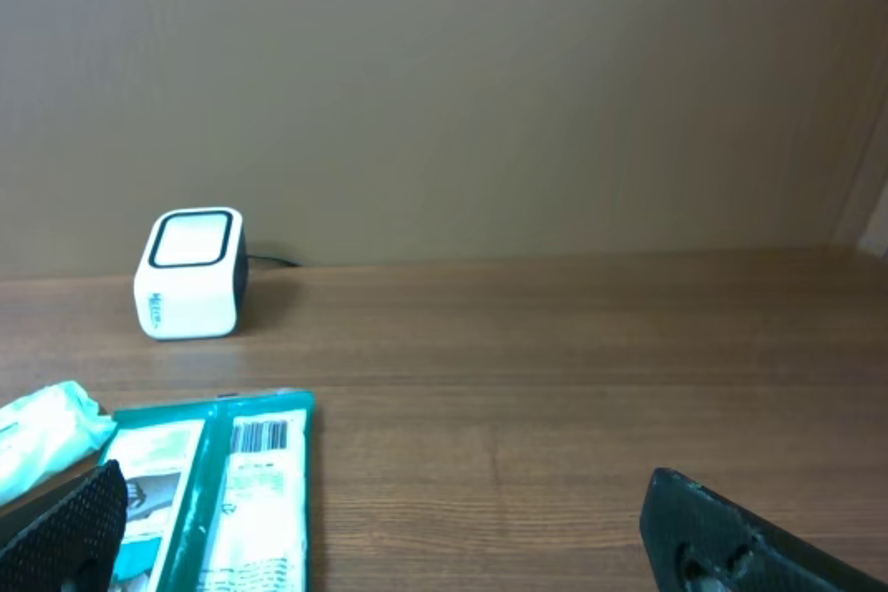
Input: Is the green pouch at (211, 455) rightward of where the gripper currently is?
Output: No
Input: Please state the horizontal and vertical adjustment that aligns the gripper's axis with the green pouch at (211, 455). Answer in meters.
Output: 0.108 meters left; 0.156 meters down
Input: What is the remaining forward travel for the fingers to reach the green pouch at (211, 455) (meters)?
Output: Approx. 0.189 meters
